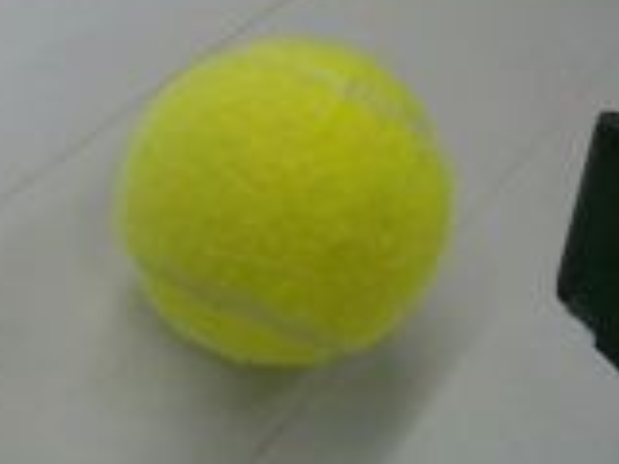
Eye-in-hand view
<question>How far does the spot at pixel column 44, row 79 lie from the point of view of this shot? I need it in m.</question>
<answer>0.239</answer>
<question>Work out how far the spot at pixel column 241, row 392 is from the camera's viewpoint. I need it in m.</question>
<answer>0.184</answer>
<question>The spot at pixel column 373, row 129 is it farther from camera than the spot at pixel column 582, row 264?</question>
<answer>Yes</answer>
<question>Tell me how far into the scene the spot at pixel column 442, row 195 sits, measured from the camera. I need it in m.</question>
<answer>0.168</answer>
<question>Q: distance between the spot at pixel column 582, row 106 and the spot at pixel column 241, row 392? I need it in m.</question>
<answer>0.144</answer>
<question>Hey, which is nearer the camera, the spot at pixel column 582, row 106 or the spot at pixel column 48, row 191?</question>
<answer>spot at pixel column 48, row 191</answer>
